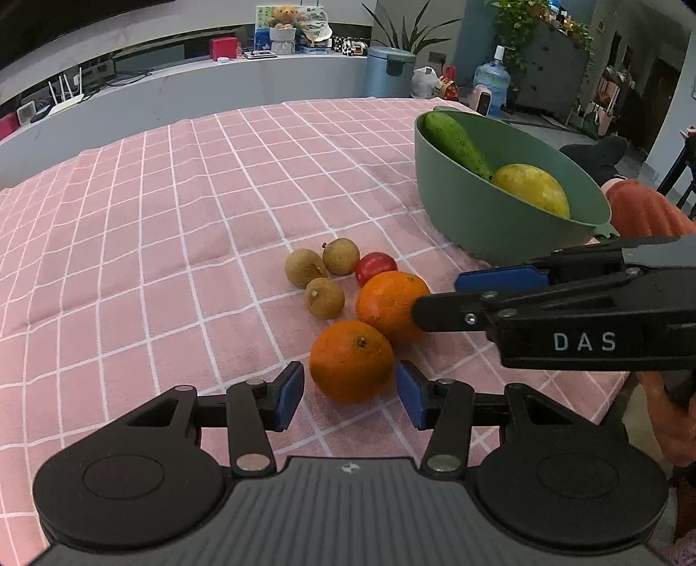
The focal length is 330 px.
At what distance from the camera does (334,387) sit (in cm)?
15.5

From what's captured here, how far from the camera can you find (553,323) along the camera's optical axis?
86mm

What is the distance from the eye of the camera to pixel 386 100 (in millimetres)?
536

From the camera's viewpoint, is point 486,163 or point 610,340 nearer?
point 610,340

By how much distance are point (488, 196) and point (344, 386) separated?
0.149 metres

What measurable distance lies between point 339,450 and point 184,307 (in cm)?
13.3

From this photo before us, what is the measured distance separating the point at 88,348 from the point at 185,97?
60.64 inches

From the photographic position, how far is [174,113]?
1.233 m

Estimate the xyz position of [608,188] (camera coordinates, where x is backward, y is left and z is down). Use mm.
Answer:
(-338, -377, -148)

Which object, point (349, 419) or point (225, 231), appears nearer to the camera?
point (349, 419)

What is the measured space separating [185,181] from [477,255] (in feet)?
0.956

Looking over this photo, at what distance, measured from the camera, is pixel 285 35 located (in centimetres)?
128.9

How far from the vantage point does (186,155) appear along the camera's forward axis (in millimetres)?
334

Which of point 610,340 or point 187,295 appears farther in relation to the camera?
point 187,295

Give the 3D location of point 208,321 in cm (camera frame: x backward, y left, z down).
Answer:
(-19.2, 8.9, 2.0)

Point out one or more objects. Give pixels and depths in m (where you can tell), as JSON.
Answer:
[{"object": "green bowl", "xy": [479, 218], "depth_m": 0.213}, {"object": "small red tomato", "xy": [376, 266]}]

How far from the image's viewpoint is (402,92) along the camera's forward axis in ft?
4.552

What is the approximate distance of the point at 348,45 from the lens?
1466 mm
